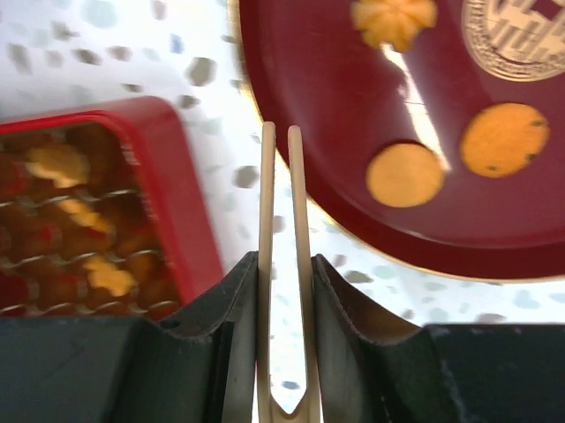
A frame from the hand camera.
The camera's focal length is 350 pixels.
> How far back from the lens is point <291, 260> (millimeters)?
Approximately 263 millimeters
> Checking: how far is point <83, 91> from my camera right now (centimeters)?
Approximately 22.6 centimeters
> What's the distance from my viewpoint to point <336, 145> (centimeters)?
Approximately 21.4 centimeters
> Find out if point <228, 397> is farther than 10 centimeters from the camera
No
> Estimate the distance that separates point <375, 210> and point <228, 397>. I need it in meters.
Approximately 0.178 meters
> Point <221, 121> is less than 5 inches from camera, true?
No
